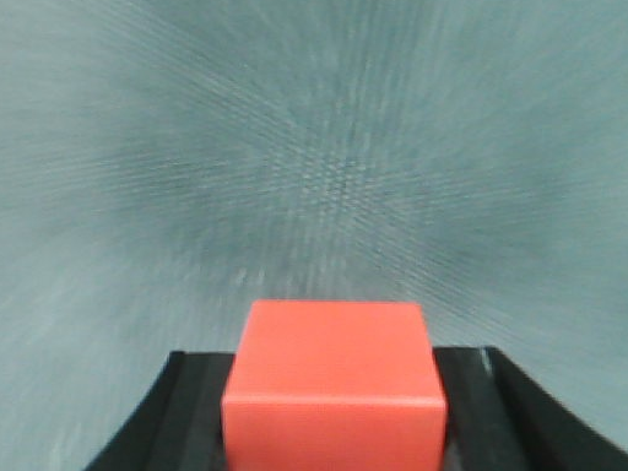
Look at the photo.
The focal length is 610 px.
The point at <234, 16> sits 12.1 centimetres from the camera.
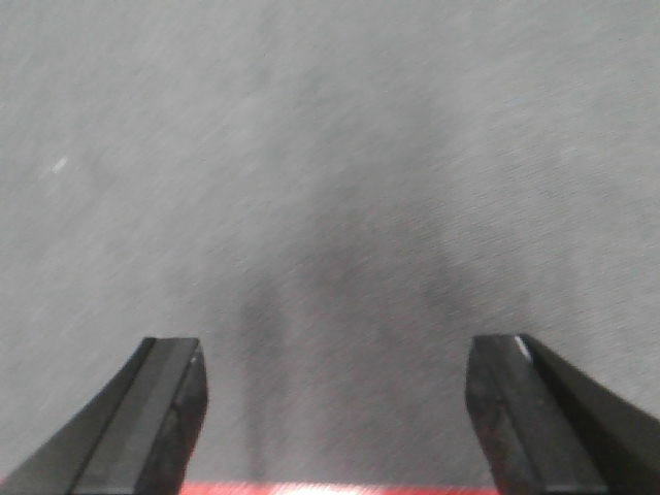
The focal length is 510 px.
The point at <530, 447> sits 7.8 centimetres from the camera.
